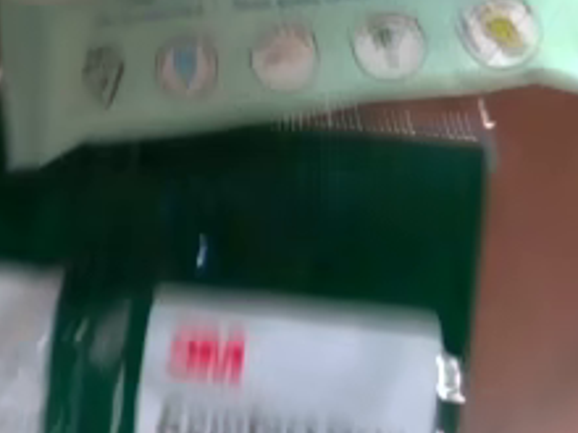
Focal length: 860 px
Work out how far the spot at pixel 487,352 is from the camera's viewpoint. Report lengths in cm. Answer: 18.7
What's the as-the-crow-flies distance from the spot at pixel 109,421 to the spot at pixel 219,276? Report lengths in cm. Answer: 4.1
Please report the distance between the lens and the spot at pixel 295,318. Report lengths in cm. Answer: 18.7
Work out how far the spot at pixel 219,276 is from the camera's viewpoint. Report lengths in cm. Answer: 18.8
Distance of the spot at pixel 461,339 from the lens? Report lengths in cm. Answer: 18.7
